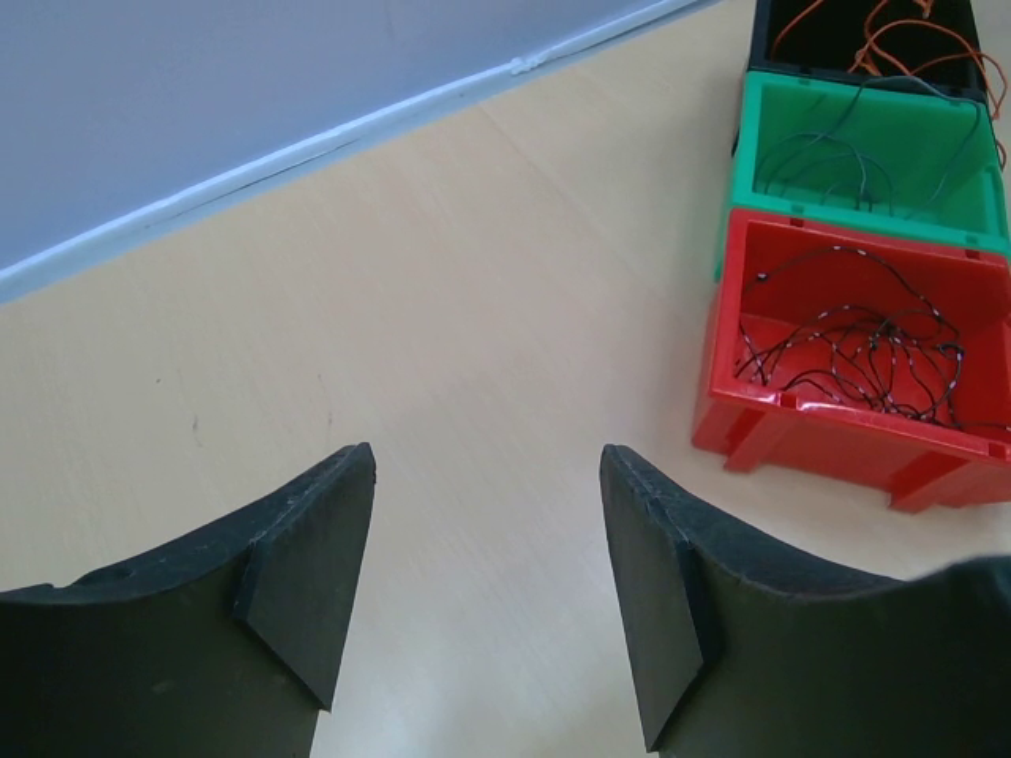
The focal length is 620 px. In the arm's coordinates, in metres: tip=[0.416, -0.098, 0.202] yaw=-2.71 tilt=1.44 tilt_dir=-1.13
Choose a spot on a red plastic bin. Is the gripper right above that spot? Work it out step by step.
Red plastic bin: at (928, 465)
Spot straight below the gripper: (514, 615)
Error right in the image ≈ 0.198 m
Error up in the image ≈ 0.057 m
Image right, in the arm's axes = (cos(yaw), sin(yaw)) = (cos(-2.71), sin(-2.71)) = (-0.908, -0.418)
Image up, in the arm's axes = (-sin(yaw), cos(yaw)) = (0.418, -0.908)
Move = error right · image right + error up · image up = 0.198 · (-0.908, -0.418) + 0.057 · (0.418, -0.908) = (-0.156, -0.135) m
Target = tip + move = (0.416, -0.098) + (-0.156, -0.135) = (0.260, -0.233) m
Length of the move = √((-0.156)² + (-0.135)²) = 0.206 m
Lined up (within 0.02 m)? 0.206 ≥ 0.02, so no
